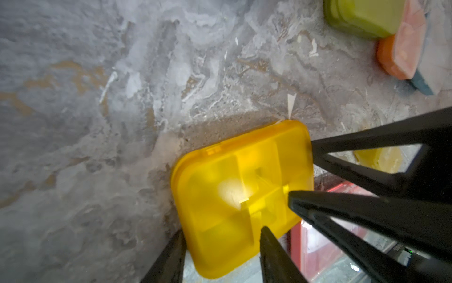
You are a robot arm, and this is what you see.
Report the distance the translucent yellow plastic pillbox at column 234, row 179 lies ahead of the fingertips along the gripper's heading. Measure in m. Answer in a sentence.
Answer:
For the fingertips to be even with the translucent yellow plastic pillbox at column 234, row 179, the arm must advance 0.006 m.
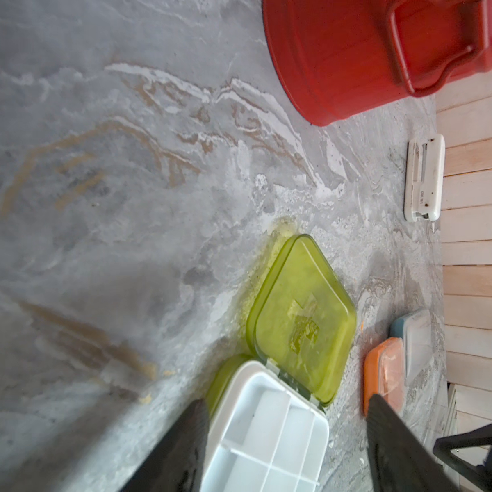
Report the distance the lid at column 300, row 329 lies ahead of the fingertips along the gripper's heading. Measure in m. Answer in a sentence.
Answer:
For the fingertips to be even with the lid at column 300, row 329, the arm must advance 0.071 m.
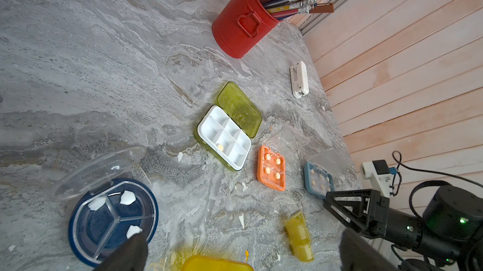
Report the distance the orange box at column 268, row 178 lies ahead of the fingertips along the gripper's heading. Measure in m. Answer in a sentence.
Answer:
For the fingertips to be even with the orange box at column 268, row 178, the arm must advance 0.209 m.
